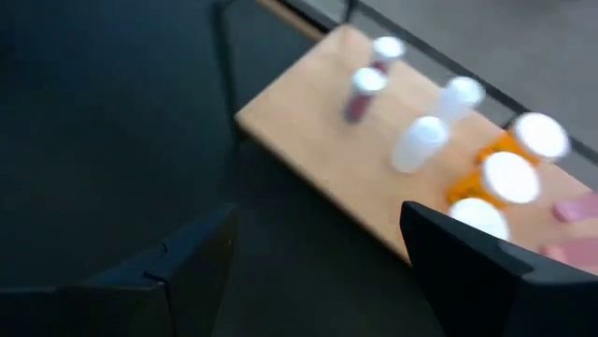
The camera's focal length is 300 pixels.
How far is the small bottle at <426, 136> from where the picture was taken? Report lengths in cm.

26 cm

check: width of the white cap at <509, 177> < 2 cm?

no

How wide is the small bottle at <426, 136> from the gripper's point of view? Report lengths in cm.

3 cm

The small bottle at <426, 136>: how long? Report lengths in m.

0.06 m

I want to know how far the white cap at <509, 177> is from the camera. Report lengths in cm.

24 cm

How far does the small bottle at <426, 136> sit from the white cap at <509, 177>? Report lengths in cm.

7 cm

